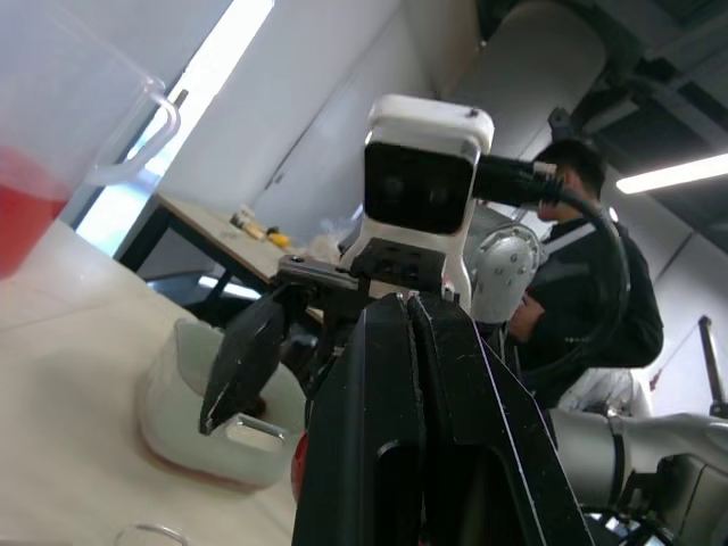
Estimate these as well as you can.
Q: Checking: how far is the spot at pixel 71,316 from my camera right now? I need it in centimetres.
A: The camera is 47 centimetres from the spot at pixel 71,316.
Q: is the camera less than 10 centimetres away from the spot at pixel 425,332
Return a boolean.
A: True
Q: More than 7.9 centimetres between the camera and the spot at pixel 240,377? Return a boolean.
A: True
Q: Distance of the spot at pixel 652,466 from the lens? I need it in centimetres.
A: Roughly 31 centimetres from the viewpoint.
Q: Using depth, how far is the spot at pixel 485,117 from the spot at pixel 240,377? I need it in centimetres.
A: I'd say 13 centimetres.
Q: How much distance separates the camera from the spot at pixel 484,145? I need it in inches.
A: 7 inches, roughly.
